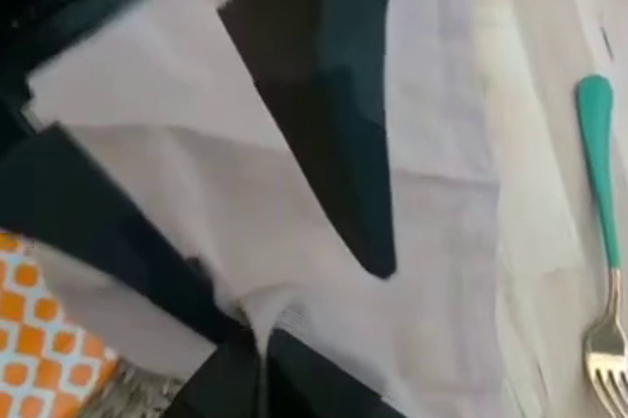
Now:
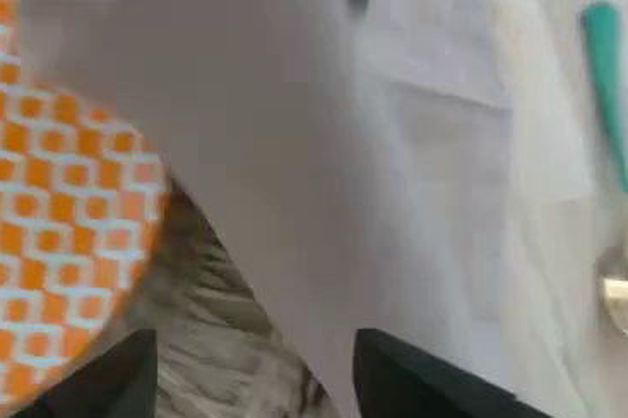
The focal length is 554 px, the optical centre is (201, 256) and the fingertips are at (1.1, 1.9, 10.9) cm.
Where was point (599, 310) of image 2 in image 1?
[582, 382]
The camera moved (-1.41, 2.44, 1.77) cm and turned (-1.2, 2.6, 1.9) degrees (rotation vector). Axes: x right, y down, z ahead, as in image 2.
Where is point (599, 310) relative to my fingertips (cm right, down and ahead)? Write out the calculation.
In image 1: (582, 382)
Lens distortion: small
Without the rotation = (582, 382) rotated by (1.2, -2.6, -1.9) degrees = (548, 355)
Disparity in x = 548 − 599 = -51 px
Pixels from centre = 548 − 201 = 347 px
Depth = (focal length × move right − pixels from centre × move ahead) / disparity = (554 × (-1.41) − 347 × 1.77) / (-51) = (-781.14 − 614.19) / (-51) = -1395.33 / (-51) = 27.4 cm
Right of the camera ≈ 19.9 cm
Down from the camera ≈ 2.7 cm
Offset = (right, down, depth) − fingertips = (19.9, 2.7, 27.4) − (1.1, 1.9, 10.9) = (18.8, 0.8, 16.5) cm
Between the fingers? no
